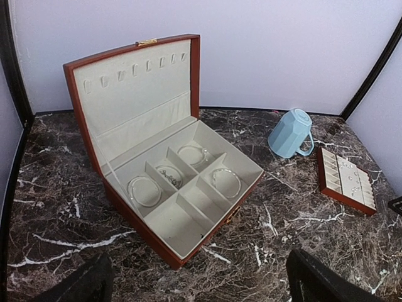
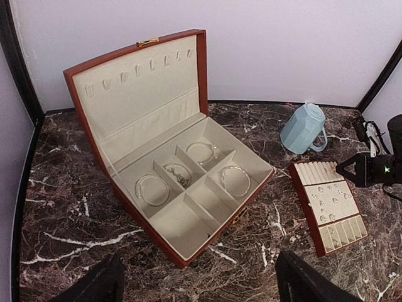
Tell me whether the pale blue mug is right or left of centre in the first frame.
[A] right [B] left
A
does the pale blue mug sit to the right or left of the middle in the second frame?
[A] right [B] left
A
